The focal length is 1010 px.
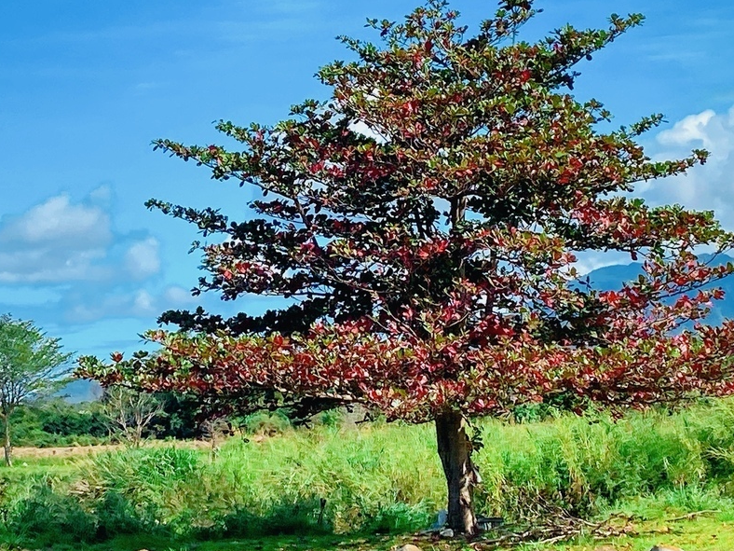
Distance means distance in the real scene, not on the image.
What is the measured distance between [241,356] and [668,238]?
14.2 feet

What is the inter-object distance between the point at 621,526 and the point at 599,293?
264 cm

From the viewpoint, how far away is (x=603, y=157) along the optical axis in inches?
392

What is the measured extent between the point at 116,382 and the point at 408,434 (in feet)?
22.5

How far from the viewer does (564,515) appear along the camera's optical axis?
38.8ft

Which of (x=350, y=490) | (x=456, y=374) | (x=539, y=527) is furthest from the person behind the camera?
(x=350, y=490)

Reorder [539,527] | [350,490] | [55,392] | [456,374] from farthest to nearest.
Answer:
[55,392], [350,490], [539,527], [456,374]

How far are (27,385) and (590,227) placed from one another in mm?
33495

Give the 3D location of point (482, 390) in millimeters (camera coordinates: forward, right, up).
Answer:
(8869, 1020, -1009)

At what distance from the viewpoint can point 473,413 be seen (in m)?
9.17

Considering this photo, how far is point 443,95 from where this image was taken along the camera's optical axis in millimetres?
9938

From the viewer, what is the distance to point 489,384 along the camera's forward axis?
29.0ft

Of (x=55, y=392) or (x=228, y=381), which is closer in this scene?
(x=228, y=381)

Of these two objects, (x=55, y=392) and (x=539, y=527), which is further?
(x=55, y=392)

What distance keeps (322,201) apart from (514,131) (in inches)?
82.9

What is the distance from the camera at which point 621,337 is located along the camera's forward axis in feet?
33.0

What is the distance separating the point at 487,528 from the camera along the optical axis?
11126mm

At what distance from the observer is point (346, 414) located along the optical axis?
22.7 metres

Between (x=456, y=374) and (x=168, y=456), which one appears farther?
(x=168, y=456)

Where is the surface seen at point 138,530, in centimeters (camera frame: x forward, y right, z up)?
(1219, -279, -310)

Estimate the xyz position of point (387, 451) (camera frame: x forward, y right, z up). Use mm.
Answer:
(14037, 292, -2458)

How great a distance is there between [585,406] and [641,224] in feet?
6.10

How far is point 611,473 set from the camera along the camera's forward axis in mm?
12928
